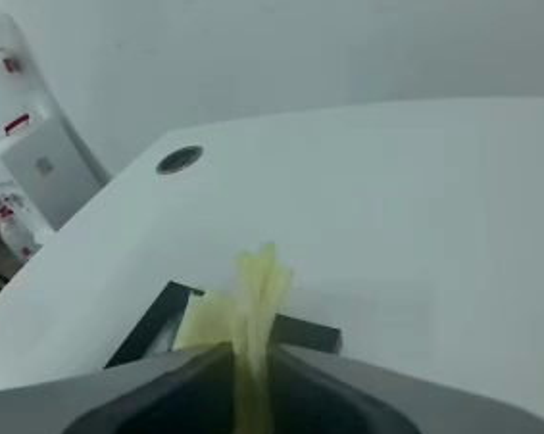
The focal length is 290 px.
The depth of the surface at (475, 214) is 174 mm.
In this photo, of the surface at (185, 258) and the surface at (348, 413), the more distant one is the surface at (185, 258).
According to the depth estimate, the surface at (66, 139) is 919 mm from the camera.
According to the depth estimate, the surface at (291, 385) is 93 mm from the camera.
